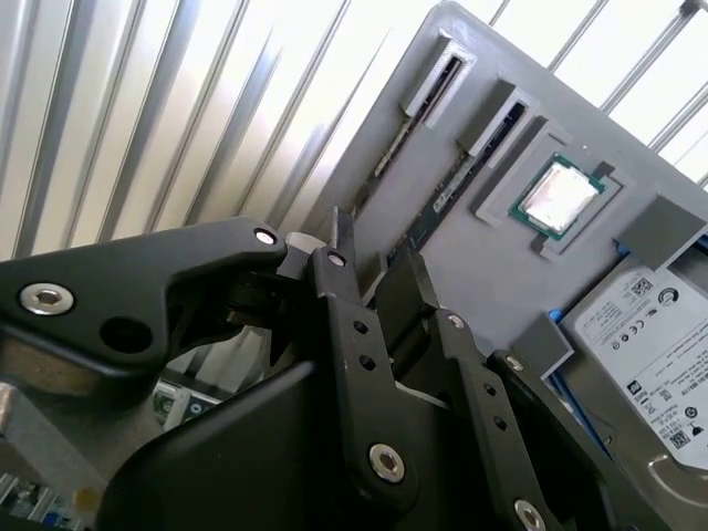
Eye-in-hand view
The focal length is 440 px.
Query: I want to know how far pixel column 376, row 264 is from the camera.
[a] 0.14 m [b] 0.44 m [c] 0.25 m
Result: [c] 0.25 m
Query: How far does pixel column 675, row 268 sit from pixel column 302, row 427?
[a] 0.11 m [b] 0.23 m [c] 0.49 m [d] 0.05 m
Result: [b] 0.23 m
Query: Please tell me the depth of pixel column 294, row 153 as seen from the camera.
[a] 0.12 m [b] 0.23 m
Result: [b] 0.23 m
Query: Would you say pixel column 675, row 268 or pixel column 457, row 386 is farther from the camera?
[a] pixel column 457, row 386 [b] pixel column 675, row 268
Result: [b] pixel column 675, row 268
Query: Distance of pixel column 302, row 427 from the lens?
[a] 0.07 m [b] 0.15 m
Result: [a] 0.07 m
